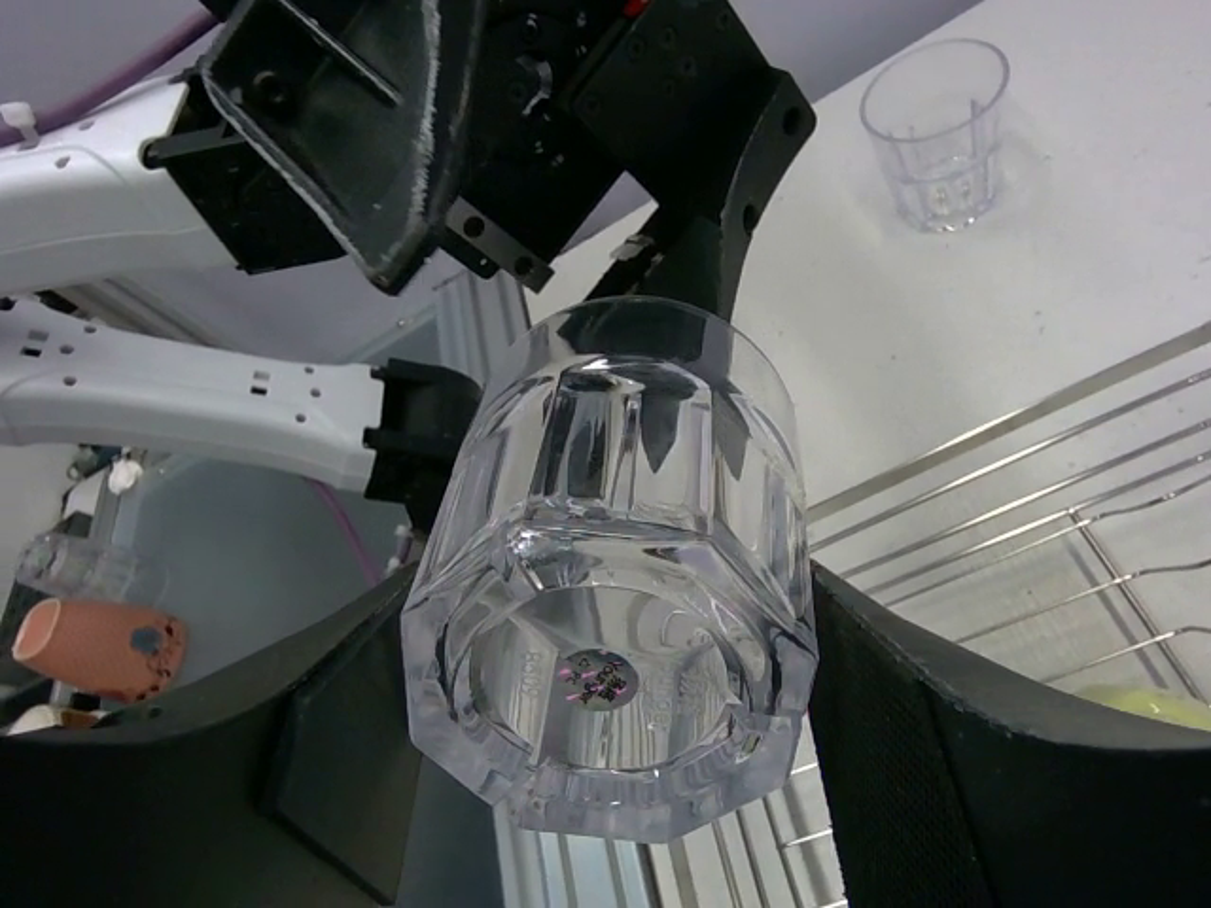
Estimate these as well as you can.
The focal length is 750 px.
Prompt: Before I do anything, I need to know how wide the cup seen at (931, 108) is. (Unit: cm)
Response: 7 cm

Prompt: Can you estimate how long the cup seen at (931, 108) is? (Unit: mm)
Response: 113 mm

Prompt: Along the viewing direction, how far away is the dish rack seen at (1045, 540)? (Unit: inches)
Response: 15 in

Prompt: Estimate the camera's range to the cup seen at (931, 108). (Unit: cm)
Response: 45 cm

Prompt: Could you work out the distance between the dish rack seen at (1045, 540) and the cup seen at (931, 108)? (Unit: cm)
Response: 27 cm

